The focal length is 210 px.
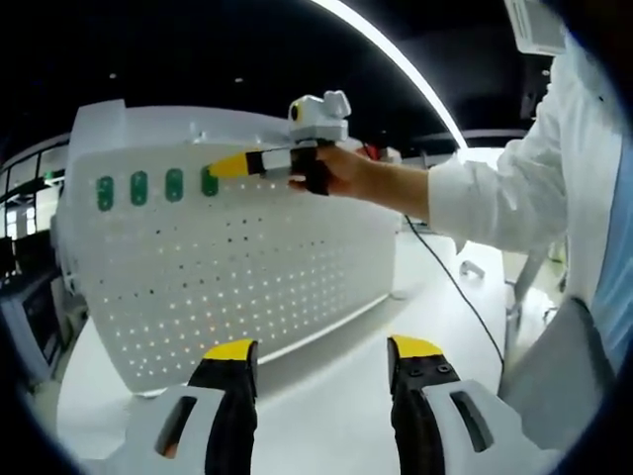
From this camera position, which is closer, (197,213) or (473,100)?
(197,213)

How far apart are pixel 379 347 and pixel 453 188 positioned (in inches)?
12.38

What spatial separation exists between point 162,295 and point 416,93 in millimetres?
3751

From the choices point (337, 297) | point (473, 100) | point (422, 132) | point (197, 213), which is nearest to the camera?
point (197, 213)

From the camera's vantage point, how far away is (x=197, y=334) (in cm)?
25.3

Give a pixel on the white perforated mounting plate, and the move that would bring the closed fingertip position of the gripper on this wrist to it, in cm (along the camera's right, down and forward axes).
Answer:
[246, 267], offset (-10.7, -1.2, 18.0)

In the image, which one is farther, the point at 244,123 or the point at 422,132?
the point at 422,132

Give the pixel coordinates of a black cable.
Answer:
(447, 272)

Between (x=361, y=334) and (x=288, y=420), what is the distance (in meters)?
0.25

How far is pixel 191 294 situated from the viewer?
248 millimetres

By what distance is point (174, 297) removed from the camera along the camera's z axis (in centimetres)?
23.1

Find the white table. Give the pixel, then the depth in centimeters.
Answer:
(345, 406), 23.0 centimeters

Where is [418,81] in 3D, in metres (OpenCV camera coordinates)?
(1.222, -1.968, 1.800)

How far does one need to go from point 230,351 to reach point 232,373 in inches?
0.71

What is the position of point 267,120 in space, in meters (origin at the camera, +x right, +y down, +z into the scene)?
(-0.770, -1.807, 2.682)

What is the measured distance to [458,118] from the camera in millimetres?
3032

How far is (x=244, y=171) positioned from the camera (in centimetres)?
22.1

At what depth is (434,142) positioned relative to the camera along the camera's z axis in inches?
171.11

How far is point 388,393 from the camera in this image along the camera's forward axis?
245 mm

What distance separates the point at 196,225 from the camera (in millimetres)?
247
